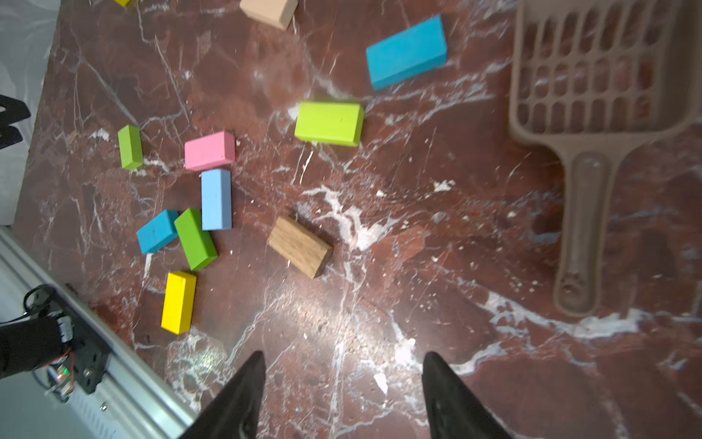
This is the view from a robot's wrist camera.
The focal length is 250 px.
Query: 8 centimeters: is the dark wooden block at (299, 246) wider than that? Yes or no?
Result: no
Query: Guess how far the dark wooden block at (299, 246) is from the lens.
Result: 22.7 centimeters
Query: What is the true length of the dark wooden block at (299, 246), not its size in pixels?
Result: 6.2 centimeters
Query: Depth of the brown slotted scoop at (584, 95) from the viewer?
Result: 16.6 centimeters
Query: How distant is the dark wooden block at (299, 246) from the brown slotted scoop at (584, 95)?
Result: 23.5 centimeters
